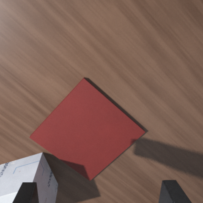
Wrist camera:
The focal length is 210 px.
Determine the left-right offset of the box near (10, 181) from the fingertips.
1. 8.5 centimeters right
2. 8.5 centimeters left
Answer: 2
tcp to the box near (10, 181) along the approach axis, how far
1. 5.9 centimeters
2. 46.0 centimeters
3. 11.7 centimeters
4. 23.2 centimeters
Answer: 1
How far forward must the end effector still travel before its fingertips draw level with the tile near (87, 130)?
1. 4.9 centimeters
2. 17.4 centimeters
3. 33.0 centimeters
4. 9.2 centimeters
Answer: 4
